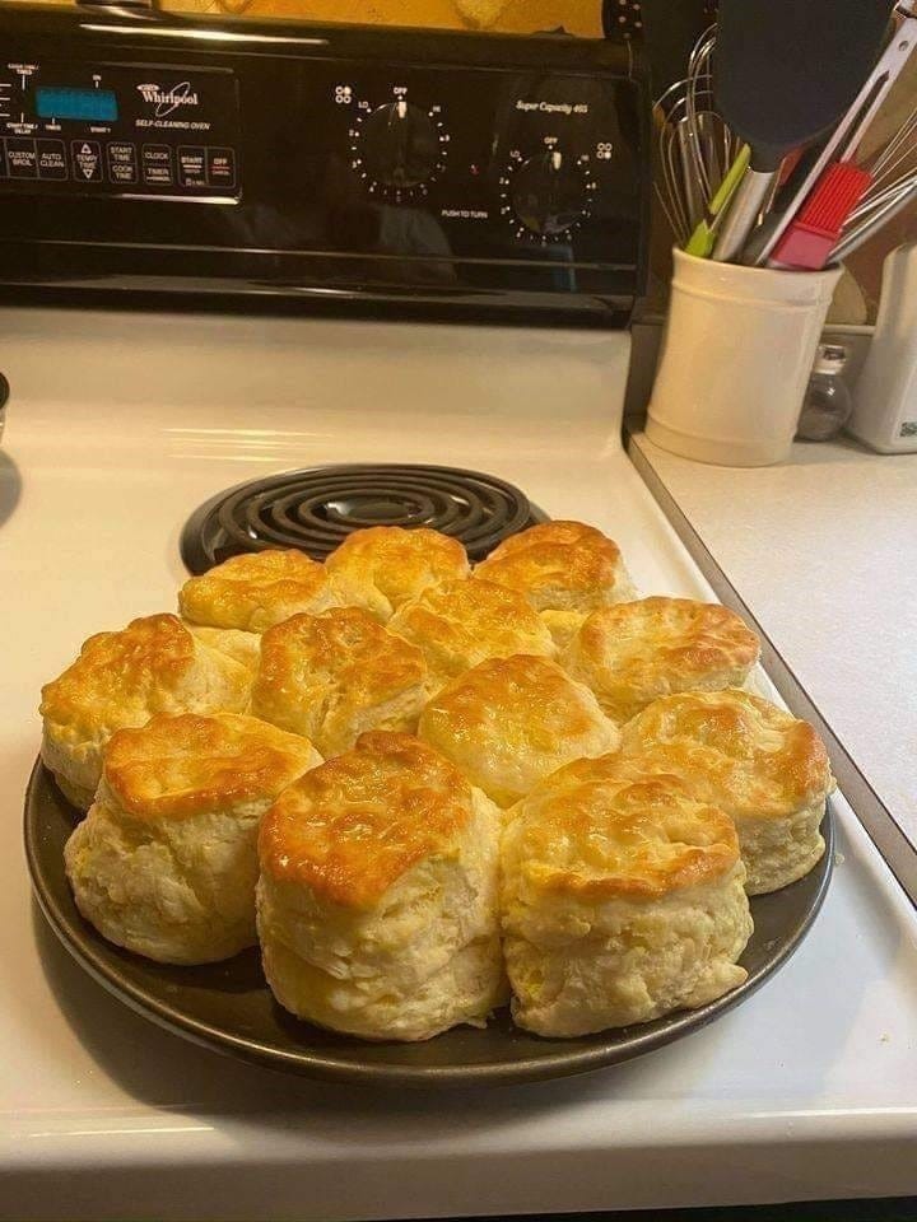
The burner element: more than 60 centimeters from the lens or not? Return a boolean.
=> true
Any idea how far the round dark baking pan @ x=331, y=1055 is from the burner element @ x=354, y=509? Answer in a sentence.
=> I get 42.0 centimeters.
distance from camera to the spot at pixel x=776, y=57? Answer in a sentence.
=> Its depth is about 92.4 centimeters.
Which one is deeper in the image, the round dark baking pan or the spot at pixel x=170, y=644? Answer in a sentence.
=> That's the spot at pixel x=170, y=644.
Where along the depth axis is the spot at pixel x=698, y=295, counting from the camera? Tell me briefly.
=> About 102.4 centimeters.
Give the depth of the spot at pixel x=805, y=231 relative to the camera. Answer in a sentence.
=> The depth is 98.8 centimeters.
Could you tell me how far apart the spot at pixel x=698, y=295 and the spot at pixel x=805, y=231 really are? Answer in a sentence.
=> They're about 7.7 centimeters apart.
